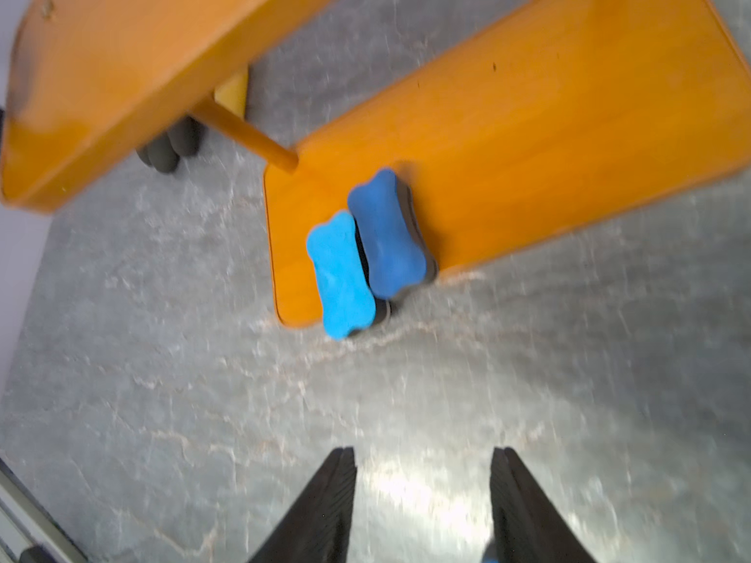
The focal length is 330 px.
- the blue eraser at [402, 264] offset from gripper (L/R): Left 1.0cm.
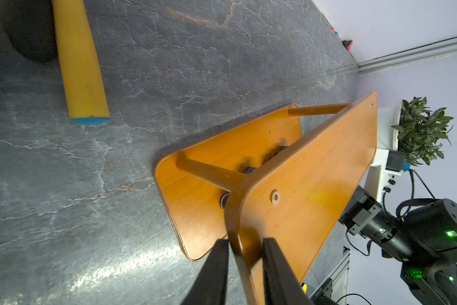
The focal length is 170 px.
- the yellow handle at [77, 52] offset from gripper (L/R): Left 12.3cm.
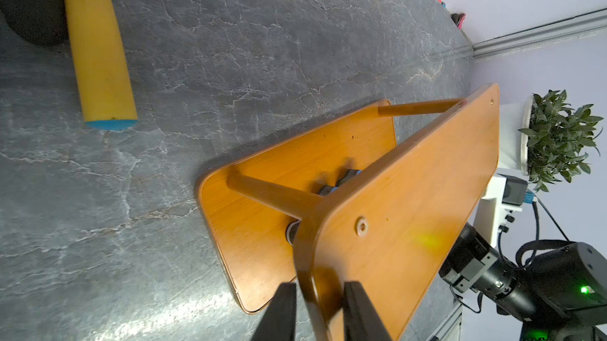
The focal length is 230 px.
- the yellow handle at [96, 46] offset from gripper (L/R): Left 12.2cm.
